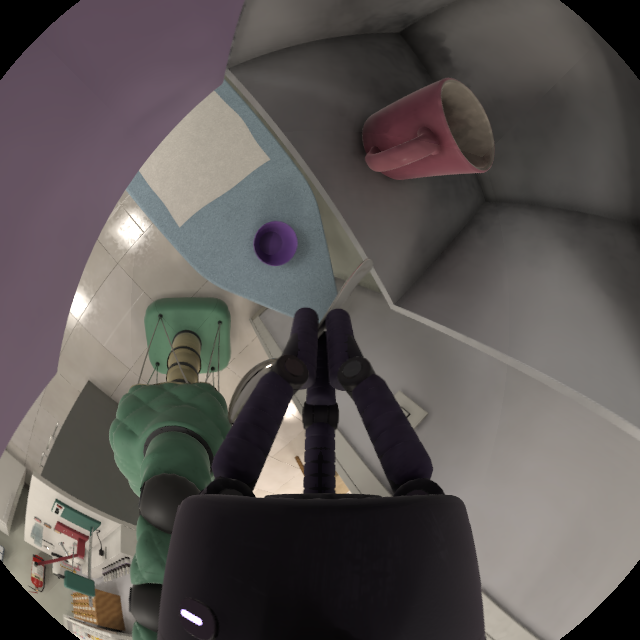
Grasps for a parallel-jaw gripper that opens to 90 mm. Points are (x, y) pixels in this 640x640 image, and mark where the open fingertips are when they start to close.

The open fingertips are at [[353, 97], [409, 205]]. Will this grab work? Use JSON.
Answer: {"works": false, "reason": "off_balance"}

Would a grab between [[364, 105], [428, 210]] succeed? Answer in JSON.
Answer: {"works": false, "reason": "off_balance"}

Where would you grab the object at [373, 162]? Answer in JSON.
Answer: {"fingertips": [[418, 81], [439, 180]]}

